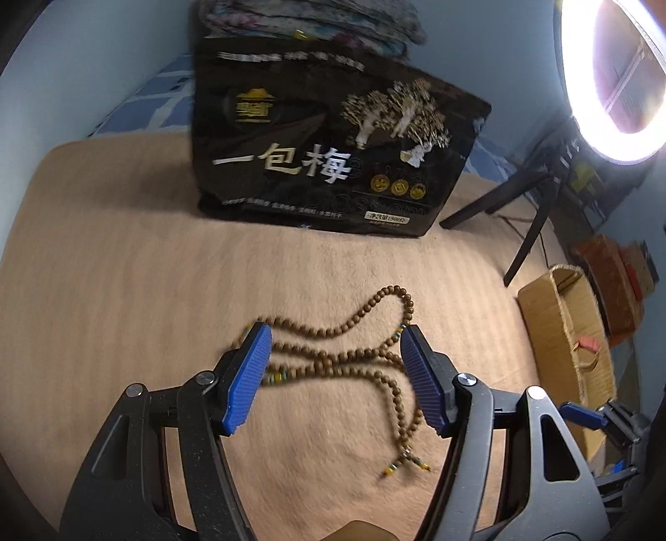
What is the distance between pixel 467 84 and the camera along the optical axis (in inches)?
45.54

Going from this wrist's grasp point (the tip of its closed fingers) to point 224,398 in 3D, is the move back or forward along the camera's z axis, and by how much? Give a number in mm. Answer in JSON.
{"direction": "back", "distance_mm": 64}

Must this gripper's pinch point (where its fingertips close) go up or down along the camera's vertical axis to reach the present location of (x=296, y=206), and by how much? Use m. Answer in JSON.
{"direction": "up", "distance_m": 0.084}

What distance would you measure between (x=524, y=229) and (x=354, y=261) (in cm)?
37.0

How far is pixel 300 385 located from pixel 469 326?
6.87 inches

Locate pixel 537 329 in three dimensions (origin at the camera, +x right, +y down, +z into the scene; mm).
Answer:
(247, 82, 231)

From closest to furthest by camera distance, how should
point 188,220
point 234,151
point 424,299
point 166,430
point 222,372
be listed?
point 222,372 < point 166,430 < point 234,151 < point 188,220 < point 424,299

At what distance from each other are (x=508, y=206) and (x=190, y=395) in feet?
1.723

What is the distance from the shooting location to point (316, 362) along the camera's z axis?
17.2cm

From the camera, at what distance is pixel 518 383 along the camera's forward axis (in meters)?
0.205

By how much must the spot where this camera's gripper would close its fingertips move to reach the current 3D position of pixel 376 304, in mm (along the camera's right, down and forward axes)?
(36, 1, 82)

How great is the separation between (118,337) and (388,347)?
8.40 inches

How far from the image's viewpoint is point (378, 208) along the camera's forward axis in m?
0.231

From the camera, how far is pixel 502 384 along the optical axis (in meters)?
0.201

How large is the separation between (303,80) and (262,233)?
0.132 metres

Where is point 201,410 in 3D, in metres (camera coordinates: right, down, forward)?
(-0.038, 0.043, 0.058)

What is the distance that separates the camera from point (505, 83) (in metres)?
1.085

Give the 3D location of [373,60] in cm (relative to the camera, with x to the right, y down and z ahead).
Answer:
(2.7, -13.7, 13.2)

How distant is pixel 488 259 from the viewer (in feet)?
0.967

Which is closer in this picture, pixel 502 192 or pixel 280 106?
pixel 280 106

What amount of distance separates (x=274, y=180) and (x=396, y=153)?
10.4cm

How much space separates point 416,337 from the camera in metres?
0.102

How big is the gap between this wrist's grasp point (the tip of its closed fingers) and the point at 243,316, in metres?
0.080

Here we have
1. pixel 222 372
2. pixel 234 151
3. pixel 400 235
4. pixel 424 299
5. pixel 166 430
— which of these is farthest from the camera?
pixel 400 235

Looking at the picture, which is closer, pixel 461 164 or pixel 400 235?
pixel 461 164

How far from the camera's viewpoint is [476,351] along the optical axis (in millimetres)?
215

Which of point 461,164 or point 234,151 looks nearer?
point 234,151
